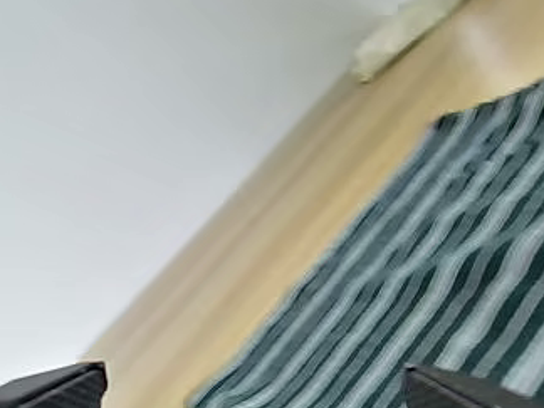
Point (247, 167) or point (44, 197), farther from camera? Answer in a sentence.
=> Given point (247, 167) and point (44, 197), the farther one from the lens is point (247, 167).
What's the depth of point (234, 162) in this frame? Answer in a sentence.
=> Along the camera's viewing axis, point (234, 162) is 0.775 m out.
how far between point (234, 162) and point (99, 390)
Answer in a sentence.
=> The segment joining point (234, 162) and point (99, 390) has a length of 0.691 m.
How much distance separates the camera from point (180, 125)? Answer in a sentence.
=> The scene depth at point (180, 125) is 0.738 m.
Of point (5, 398) and point (492, 155), which has the smaller depth? Answer in a sentence.
=> Of point (492, 155) and point (5, 398), the one nearer the lens is point (5, 398).
What's the length of the vector from point (180, 125) to point (247, 167)? Answer in a sentence.
=> Taking depth into account, point (180, 125) and point (247, 167) are 0.116 m apart.
